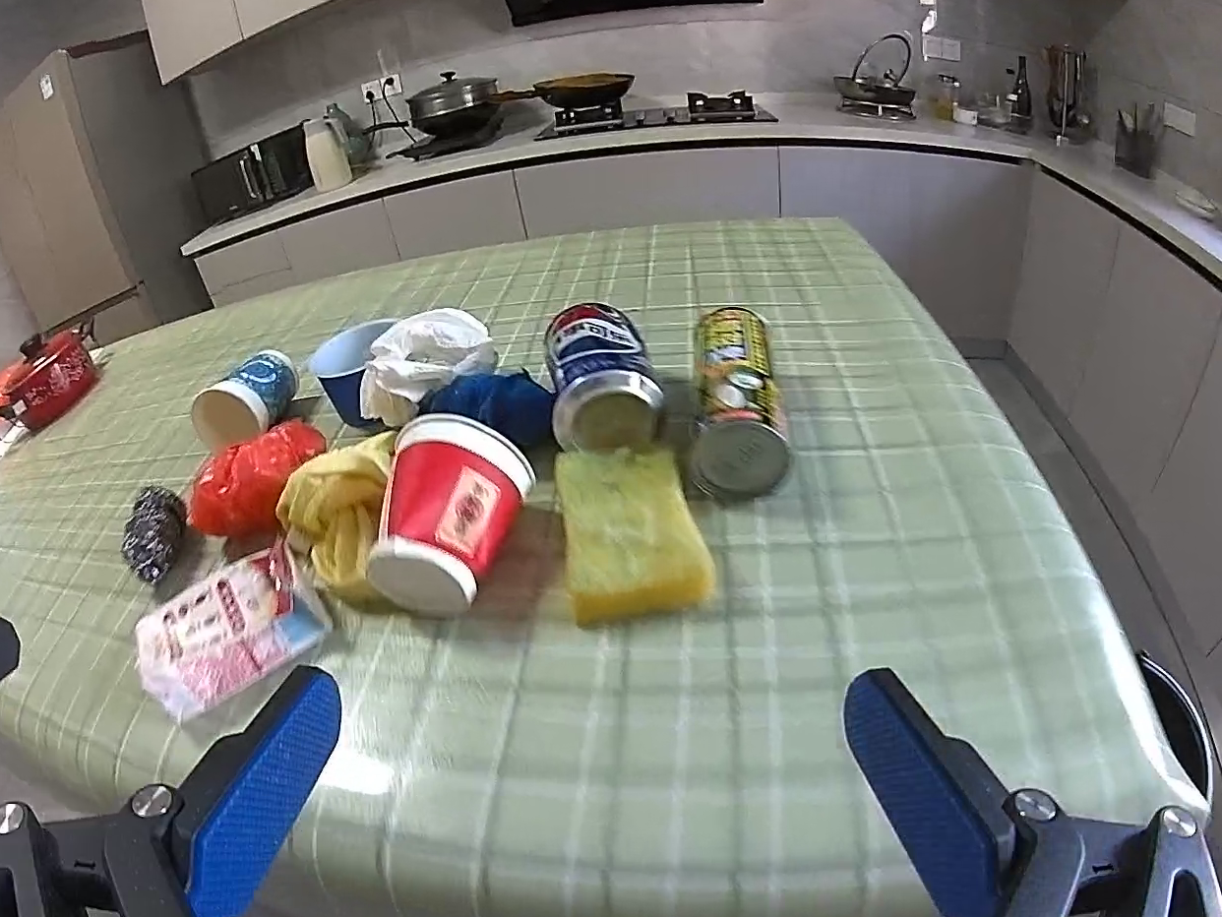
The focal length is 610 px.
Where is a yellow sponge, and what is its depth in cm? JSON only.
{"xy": [636, 550], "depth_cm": 26.6}
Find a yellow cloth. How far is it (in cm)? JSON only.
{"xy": [330, 501], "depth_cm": 30.4}
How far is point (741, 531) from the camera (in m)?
0.293
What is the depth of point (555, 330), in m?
0.357
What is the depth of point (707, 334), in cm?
35.0
